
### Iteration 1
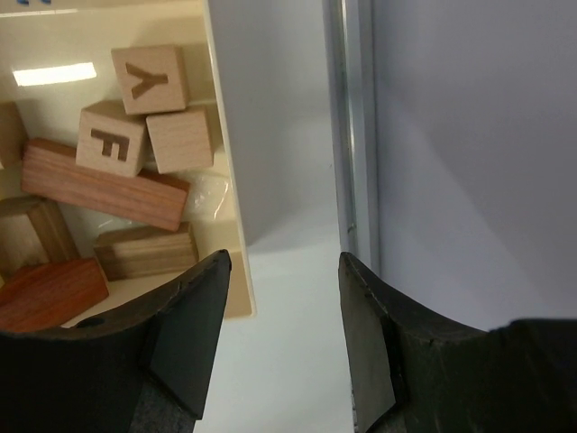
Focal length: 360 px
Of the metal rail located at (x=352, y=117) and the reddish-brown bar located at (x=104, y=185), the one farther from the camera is the metal rail.
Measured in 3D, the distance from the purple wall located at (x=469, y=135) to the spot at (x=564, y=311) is 7.9 cm.

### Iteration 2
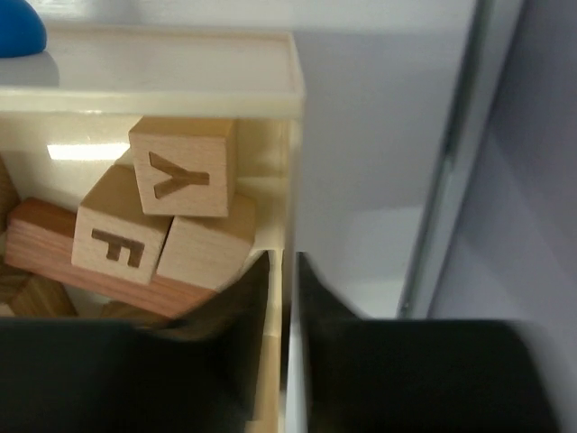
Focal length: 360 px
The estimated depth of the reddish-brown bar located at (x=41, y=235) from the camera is 14.3 cm.

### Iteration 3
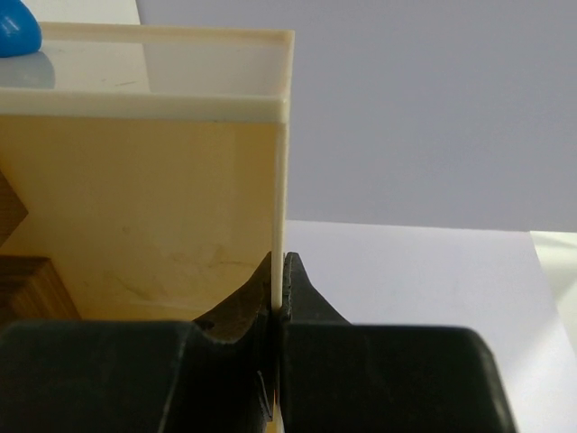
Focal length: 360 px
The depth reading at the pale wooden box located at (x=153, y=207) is 16.8 cm.
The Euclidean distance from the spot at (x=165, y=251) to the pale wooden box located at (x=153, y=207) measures 2.6 cm.
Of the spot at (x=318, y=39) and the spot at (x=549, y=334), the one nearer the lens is the spot at (x=318, y=39).
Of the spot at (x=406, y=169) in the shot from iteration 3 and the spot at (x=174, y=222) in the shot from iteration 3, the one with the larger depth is the spot at (x=406, y=169) in the shot from iteration 3.
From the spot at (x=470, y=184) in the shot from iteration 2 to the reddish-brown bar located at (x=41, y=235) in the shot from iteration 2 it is 19.3 cm.

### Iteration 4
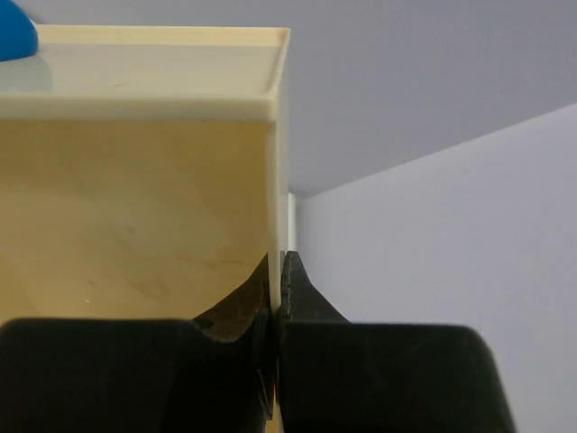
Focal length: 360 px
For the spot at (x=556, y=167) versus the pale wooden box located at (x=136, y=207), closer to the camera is the pale wooden box located at (x=136, y=207).
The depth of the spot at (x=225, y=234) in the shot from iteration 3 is 17.5 cm.
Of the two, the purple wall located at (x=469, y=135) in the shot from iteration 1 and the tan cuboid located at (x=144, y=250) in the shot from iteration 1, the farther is the tan cuboid.
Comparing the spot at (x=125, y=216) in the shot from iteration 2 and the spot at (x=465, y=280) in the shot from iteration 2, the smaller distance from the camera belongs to the spot at (x=125, y=216) in the shot from iteration 2.
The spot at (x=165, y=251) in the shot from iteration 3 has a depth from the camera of 18.1 cm.
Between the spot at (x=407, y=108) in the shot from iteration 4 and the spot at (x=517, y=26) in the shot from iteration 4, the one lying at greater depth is the spot at (x=407, y=108) in the shot from iteration 4.
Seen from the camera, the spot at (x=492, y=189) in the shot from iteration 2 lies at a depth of 16.8 cm.
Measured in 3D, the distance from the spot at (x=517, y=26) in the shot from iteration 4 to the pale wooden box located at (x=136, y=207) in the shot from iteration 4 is 46.2 cm.
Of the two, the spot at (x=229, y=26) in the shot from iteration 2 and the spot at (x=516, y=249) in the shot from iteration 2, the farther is the spot at (x=516, y=249) in the shot from iteration 2.
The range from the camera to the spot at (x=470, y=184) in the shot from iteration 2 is 17.3 cm.
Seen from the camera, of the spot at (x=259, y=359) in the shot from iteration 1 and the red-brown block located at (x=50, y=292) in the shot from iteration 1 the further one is the spot at (x=259, y=359) in the shot from iteration 1.
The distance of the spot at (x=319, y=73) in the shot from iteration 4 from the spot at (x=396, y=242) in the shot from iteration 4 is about 31.4 cm.
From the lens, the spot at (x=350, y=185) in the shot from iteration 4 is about 71.5 cm away.
